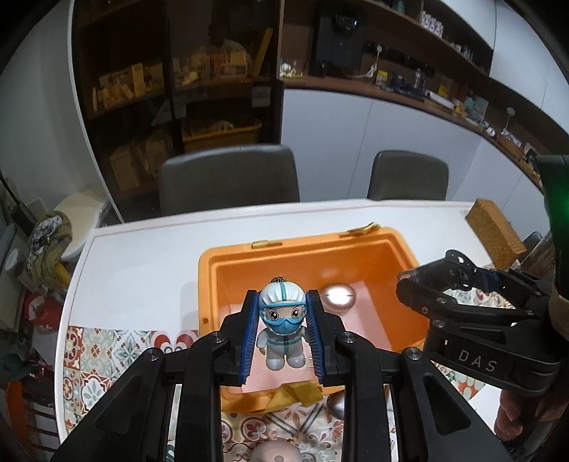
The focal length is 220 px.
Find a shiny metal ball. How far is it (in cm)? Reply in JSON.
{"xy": [338, 297], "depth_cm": 35.2}
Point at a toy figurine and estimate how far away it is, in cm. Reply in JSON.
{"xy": [281, 299], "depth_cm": 10.6}
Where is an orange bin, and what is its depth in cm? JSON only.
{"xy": [366, 258], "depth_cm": 33.9}
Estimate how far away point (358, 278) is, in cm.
38.7
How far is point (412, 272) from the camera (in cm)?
13.8
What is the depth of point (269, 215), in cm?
52.8
